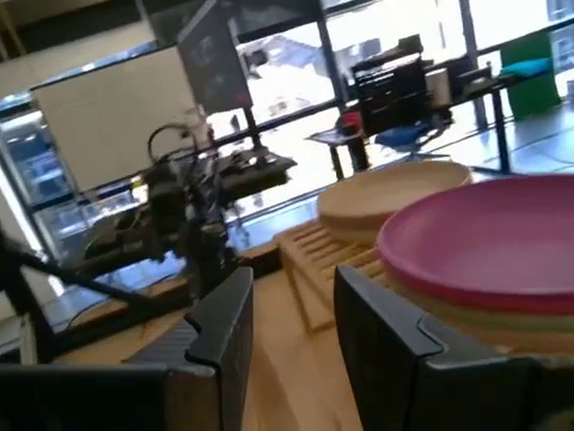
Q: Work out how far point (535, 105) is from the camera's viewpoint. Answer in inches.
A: 167.9
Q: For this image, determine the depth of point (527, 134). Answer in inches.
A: 151.4
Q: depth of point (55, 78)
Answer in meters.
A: 3.354
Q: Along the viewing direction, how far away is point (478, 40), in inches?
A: 152.4
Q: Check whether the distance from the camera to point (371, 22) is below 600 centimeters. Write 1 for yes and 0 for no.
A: 1
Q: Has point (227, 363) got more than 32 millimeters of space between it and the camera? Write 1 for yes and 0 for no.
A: 1
